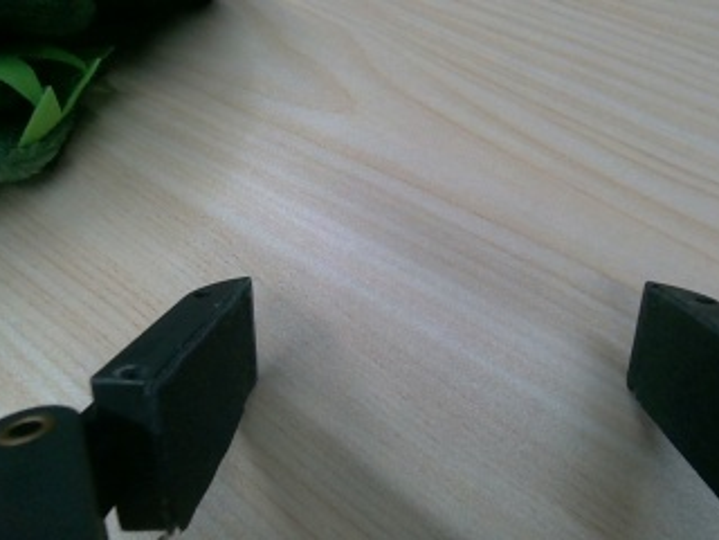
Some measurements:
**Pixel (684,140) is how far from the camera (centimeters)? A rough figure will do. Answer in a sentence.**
The camera is separated from pixel (684,140) by 13 cm.

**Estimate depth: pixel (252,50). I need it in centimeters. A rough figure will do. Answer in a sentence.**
The camera sees pixel (252,50) at a depth of 16 cm.

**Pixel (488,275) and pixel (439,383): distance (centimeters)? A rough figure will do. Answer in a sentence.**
A string stretched from pixel (488,275) to pixel (439,383) would measure 3 cm.

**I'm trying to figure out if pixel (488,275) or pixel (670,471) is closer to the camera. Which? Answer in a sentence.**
Comparing how far pixel (488,275) and pixel (670,471) are from the camera, the nearer is pixel (670,471).

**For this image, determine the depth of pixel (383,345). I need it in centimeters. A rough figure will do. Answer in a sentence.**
In this image, the depth of pixel (383,345) is roughly 11 cm.

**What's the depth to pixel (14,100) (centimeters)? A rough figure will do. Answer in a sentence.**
From the lens, pixel (14,100) is about 13 cm away.

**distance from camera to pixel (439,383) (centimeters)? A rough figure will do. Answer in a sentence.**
From where the picture was taken, pixel (439,383) is about 10 cm away.

